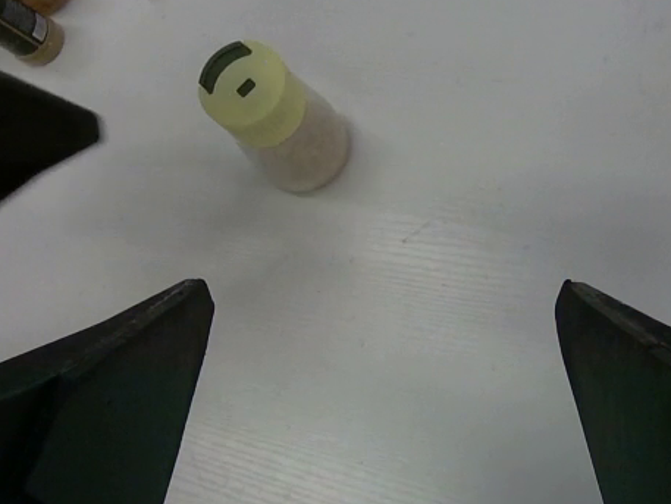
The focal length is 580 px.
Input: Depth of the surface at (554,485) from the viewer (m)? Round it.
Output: 0.32 m.
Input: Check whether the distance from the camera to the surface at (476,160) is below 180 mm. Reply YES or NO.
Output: NO.
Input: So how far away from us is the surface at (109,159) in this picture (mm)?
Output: 423 mm.
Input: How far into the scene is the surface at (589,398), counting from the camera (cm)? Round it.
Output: 12 cm.
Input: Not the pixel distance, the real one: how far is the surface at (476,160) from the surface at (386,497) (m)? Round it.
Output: 0.21 m.
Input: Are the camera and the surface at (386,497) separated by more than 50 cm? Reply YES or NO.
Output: NO.
